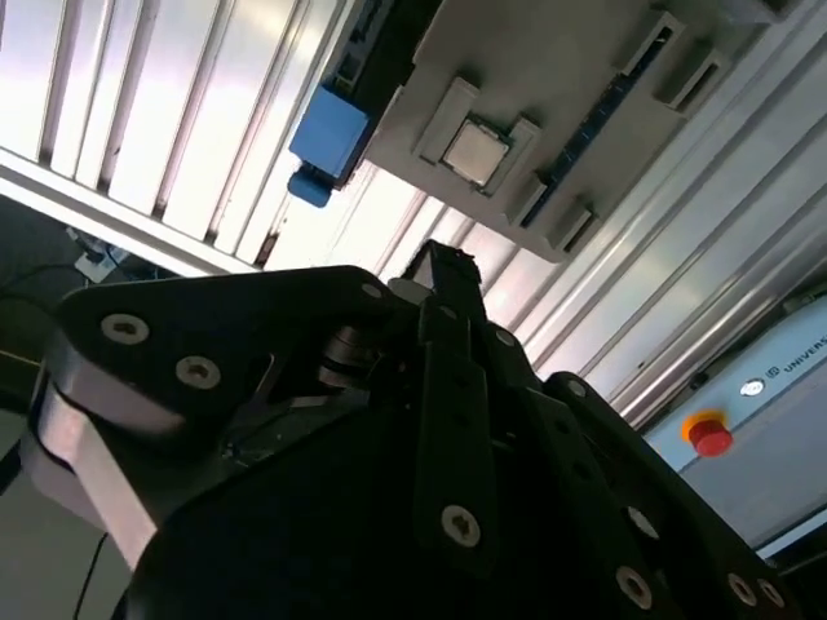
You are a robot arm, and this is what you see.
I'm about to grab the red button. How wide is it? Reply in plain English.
My estimate is 2.7 centimeters.
